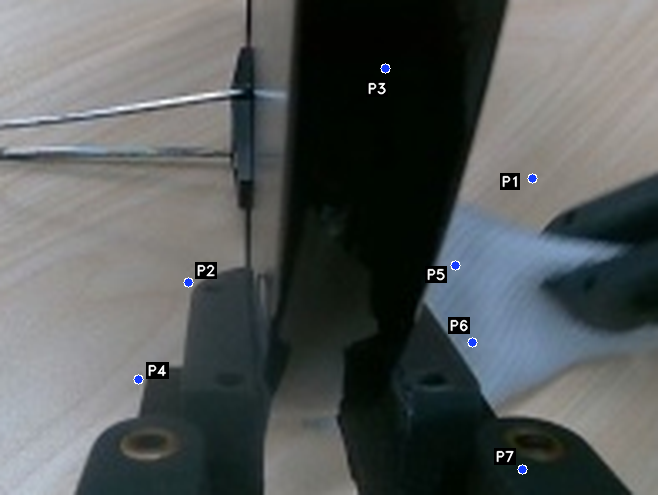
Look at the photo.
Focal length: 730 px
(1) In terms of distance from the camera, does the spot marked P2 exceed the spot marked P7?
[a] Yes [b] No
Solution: [a]
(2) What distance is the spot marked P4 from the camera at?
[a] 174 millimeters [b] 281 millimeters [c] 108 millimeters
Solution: [a]
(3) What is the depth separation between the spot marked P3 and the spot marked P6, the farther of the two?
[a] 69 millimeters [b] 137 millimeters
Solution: [b]
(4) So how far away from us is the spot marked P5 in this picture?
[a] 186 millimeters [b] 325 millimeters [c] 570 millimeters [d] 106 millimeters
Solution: [a]
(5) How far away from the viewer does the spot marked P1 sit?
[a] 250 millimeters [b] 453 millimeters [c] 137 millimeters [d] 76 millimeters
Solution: [a]
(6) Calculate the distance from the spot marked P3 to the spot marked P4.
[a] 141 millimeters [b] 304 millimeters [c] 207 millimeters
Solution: [a]
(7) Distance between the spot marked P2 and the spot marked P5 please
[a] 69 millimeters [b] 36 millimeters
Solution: [a]
